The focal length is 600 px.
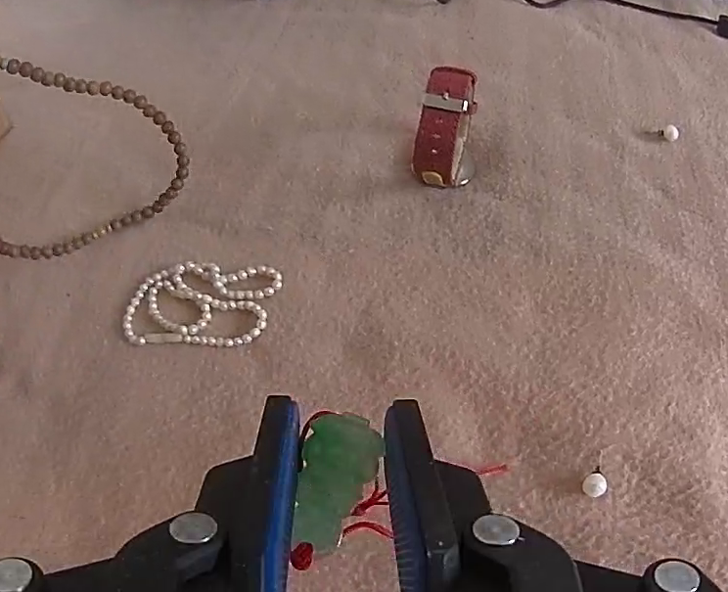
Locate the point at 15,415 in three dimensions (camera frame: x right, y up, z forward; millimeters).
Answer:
(-163, -59, 246)

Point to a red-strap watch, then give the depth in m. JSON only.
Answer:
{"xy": [445, 130], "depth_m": 0.253}

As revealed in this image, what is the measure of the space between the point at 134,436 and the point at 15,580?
0.180 m

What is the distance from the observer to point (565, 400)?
0.224 metres

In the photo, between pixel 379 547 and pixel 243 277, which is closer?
pixel 379 547

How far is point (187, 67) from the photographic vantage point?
38.4 cm

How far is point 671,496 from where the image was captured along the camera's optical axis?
0.641 feet

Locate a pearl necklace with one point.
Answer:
(201, 306)

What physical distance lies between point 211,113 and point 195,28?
4.70 inches

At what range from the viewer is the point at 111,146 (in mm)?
346

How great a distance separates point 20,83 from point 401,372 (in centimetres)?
40.1

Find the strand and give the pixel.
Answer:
(179, 154)

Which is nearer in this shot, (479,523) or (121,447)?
(479,523)

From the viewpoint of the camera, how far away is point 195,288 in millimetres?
274

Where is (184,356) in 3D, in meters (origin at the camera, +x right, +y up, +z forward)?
(-0.078, -0.027, 0.254)

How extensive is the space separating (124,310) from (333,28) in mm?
243

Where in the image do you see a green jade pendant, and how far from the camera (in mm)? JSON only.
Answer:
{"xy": [338, 487], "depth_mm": 121}

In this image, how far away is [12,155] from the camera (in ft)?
1.177

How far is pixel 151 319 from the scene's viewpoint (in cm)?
26.7

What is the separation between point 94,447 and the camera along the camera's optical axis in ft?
0.767

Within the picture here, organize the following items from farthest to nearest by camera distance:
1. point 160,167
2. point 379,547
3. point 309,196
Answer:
point 160,167 > point 309,196 > point 379,547
